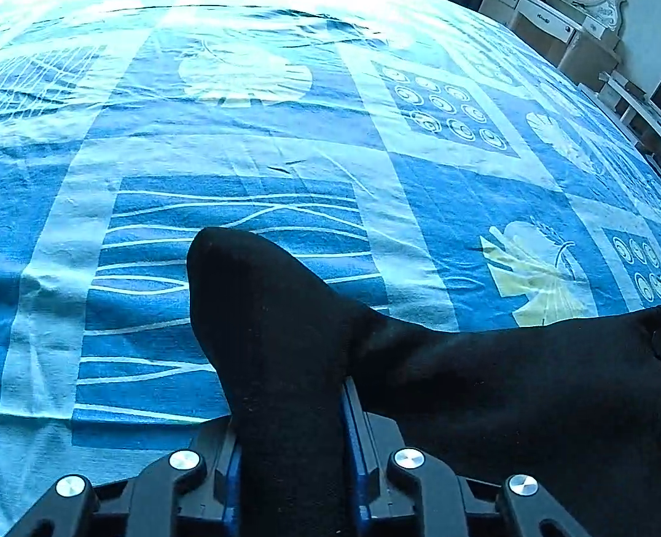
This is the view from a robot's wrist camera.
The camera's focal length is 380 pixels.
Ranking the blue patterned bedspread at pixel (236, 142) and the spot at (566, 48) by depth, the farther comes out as the spot at (566, 48).
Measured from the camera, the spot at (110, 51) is 299 mm away.
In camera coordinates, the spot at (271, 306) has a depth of 113 mm.
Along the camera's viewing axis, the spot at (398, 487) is 70 mm out.
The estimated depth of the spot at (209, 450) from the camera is 79 mm.
